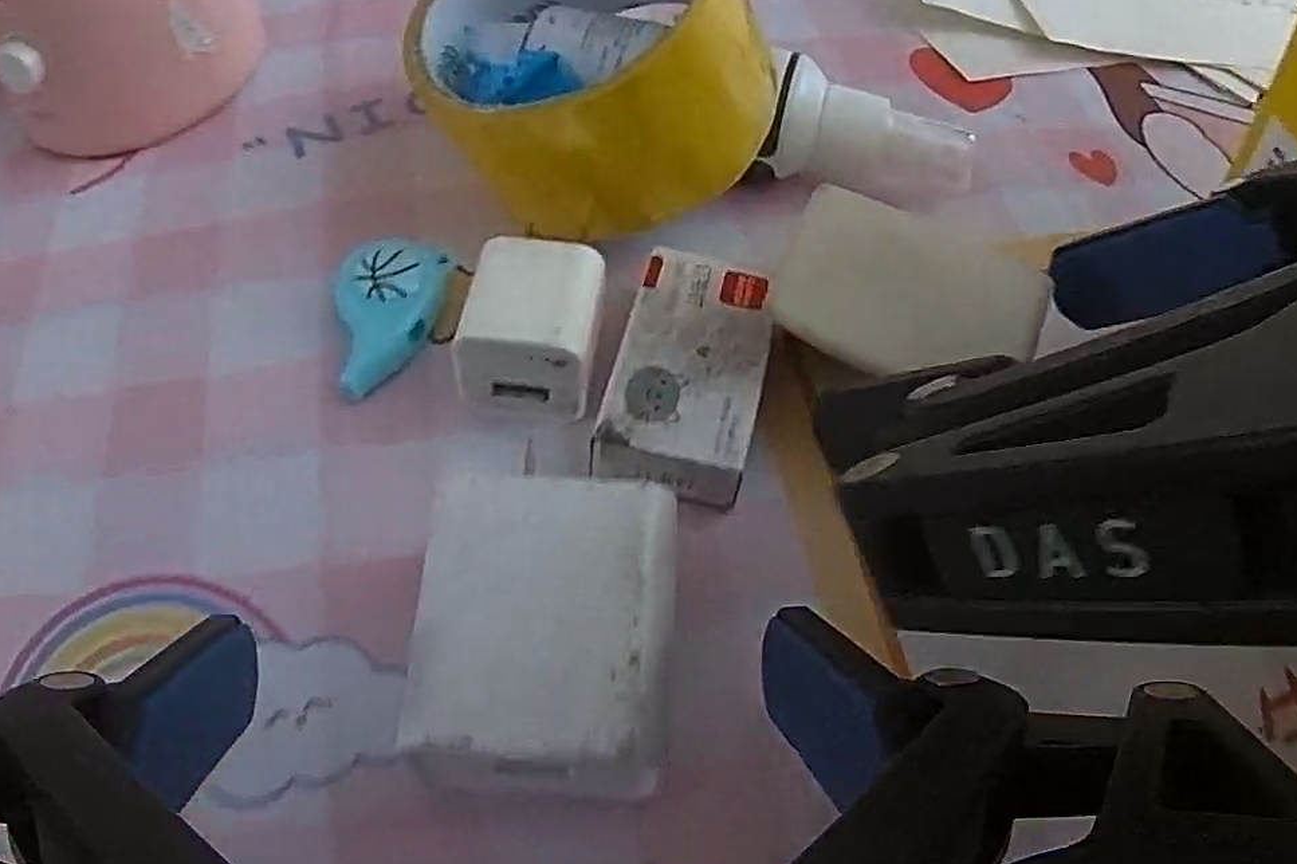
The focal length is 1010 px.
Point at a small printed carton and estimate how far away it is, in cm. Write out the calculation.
Position in the image: (687, 372)
Edge pixels: (616, 356), (761, 399)
Apparent size = sqrt((761 - 616)^2 + (399 - 356)^2) = 151 px
True size ≈ 3.1 cm
Depth = focal length * true size / apparent size = 1010 * 3.1 / 151 = 20.7 cm
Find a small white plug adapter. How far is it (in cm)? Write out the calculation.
Position in the image: (527, 326)
Edge pixels: (513, 412), (540, 240)
Apparent size = sqrt((540 - 513)^2 + (412 - 240)^2) = 174 px
True size ≈ 3.7 cm
Depth = focal length * true size / apparent size = 1010 * 3.7 / 174 = 21.5 cm
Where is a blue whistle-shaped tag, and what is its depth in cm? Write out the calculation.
Position in the image: (384, 299)
Edge pixels: (353, 399), (406, 240)
Apparent size = sqrt((406 - 353)^2 + (399 - 240)^2) = 168 px
True size ≈ 4.0 cm
Depth = focal length * true size / apparent size = 1010 * 4.0 / 168 = 24.0 cm
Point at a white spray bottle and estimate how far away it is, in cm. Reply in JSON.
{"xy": [865, 125], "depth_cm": 23.5}
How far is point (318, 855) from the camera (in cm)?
16.3
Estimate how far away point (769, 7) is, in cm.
31.0
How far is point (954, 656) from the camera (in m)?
0.177
